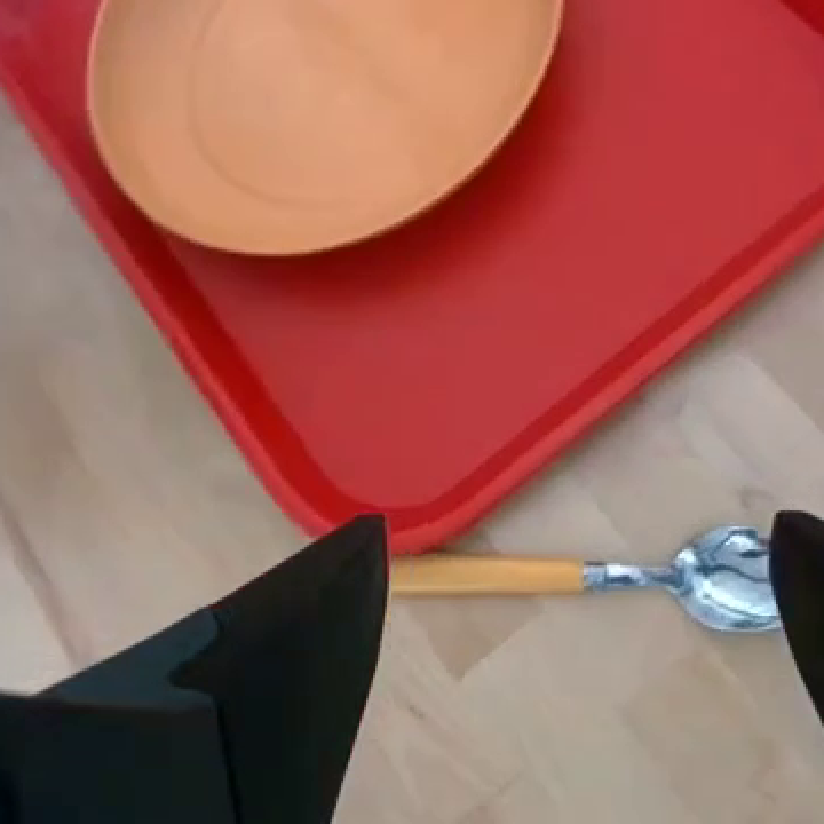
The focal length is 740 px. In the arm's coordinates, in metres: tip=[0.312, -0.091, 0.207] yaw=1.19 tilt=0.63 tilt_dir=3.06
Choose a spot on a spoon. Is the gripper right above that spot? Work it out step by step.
Spoon: at (639, 571)
Going straight down, the gripper lands at: (633, 577)
Offset right in the image ~ 0.003 m
Offset up in the image ~ 0.002 m
Image right, in the arm's axes = (cos(yaw), sin(yaw)) = (cos(1.19), sin(1.19)) = (0.372, 0.928)
Image up, in the arm's axes = (-sin(yaw), cos(yaw)) = (-0.928, 0.372)
Move = offset right * image right + offset up * image up = 0.003 * (0.372, 0.928) + 0.002 * (-0.928, 0.372) = (-0.001, 0.004) m
New position = tip + move = (0.312, -0.091) + (-0.001, 0.004) = (0.311, -0.087) m
Distance to move = sqrt((-0.001)**2 + 0.004**2) = 0.004 m
Lined up (within 0.02 m)? 0.004 < 0.02, so yes
